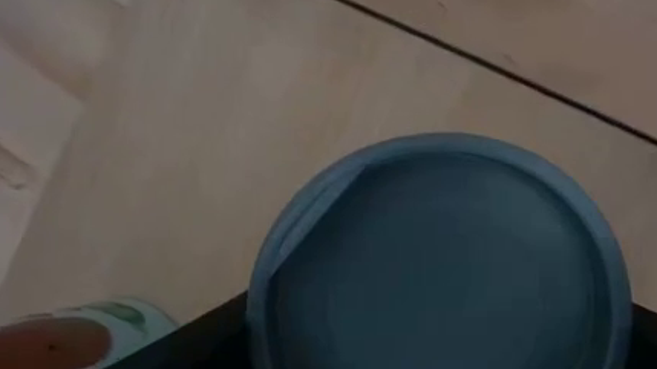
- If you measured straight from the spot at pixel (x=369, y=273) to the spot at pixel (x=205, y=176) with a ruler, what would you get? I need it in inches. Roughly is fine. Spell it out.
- four inches
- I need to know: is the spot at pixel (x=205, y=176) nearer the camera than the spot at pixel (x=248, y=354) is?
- no
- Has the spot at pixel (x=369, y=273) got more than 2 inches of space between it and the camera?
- yes
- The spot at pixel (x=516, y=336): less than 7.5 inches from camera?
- yes
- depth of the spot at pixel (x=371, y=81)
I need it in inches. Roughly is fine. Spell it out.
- seven inches
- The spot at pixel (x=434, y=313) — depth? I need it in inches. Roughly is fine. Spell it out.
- four inches
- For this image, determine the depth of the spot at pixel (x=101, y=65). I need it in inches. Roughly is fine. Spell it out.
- eight inches
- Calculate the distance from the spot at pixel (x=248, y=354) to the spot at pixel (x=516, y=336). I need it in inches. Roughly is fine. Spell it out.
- two inches
